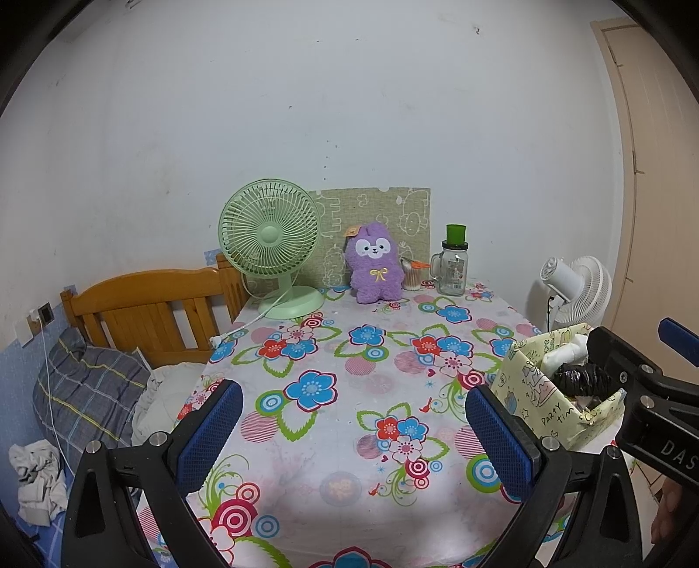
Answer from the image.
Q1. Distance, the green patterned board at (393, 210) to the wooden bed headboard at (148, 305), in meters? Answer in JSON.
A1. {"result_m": 0.856}

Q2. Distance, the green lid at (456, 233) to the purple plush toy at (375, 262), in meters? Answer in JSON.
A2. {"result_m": 0.222}

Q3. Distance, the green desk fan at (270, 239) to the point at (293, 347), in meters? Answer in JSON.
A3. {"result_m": 0.217}

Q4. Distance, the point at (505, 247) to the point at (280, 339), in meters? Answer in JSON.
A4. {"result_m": 0.764}

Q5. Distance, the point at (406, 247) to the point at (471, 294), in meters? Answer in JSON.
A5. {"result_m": 0.234}

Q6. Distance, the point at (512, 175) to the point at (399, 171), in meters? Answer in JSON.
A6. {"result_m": 0.397}

